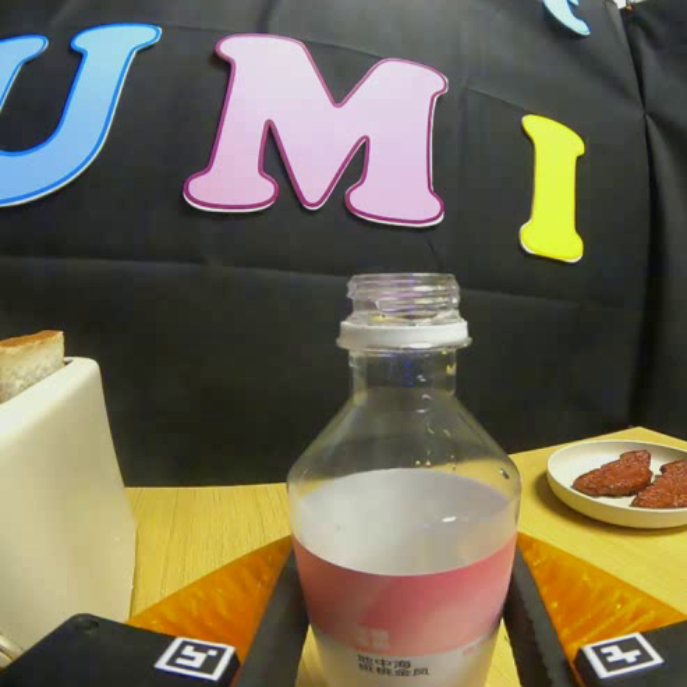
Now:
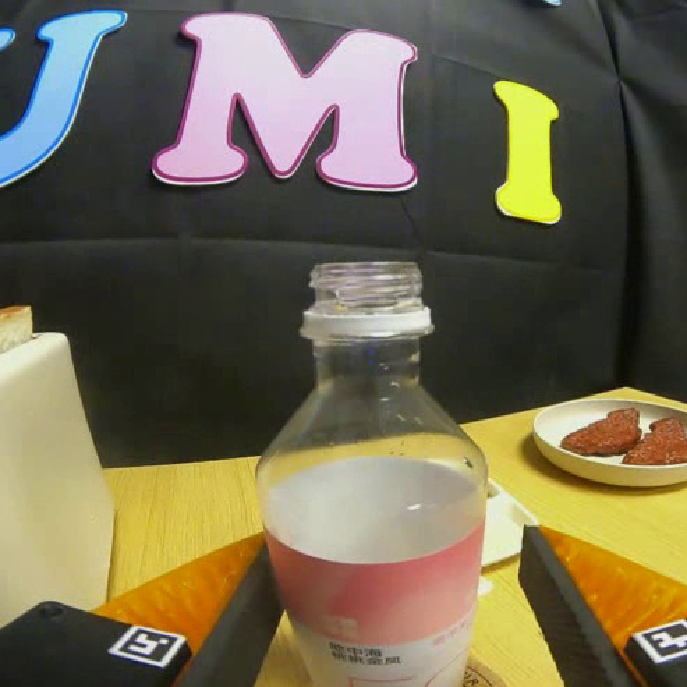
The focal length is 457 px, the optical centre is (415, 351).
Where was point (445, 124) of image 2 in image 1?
[472, 159]
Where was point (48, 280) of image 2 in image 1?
[78, 302]
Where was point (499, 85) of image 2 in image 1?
[527, 119]
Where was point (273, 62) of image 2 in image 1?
[306, 88]
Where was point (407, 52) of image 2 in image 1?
[438, 83]
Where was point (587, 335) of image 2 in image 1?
[603, 375]
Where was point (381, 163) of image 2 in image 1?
[408, 198]
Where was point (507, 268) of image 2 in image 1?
[528, 305]
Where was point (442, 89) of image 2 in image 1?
[471, 123]
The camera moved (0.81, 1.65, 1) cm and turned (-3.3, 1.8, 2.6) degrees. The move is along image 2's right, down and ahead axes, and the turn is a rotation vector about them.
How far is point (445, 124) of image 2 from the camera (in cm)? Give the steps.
Same point in image 1: (472, 159)
Lens distortion: too large to triangulate
Depth by eye ≈ 58.7 cm
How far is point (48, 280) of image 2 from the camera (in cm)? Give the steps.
Same point in image 1: (78, 302)
Lens distortion: too large to triangulate
Depth by eye ≈ 34.5 cm
